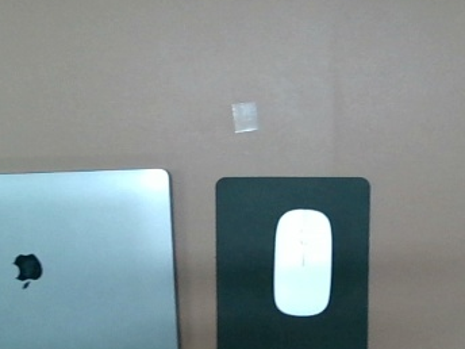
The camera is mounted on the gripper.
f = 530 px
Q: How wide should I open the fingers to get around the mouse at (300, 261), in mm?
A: about 61 mm
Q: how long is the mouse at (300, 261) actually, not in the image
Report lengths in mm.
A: about 114 mm
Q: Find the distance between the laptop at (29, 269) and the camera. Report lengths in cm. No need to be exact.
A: about 56 cm
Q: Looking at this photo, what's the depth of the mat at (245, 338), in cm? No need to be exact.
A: about 57 cm
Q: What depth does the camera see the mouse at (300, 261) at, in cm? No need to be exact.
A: about 56 cm
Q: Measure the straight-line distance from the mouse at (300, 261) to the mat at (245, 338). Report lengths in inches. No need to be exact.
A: about 4 in
